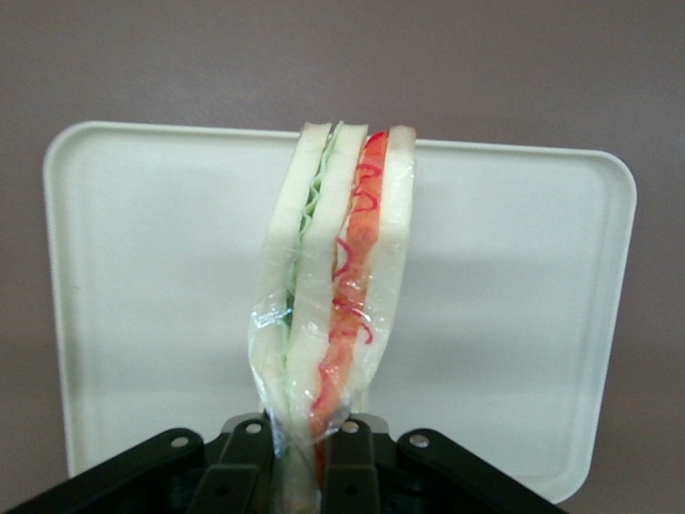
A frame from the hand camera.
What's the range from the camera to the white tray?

29.9cm

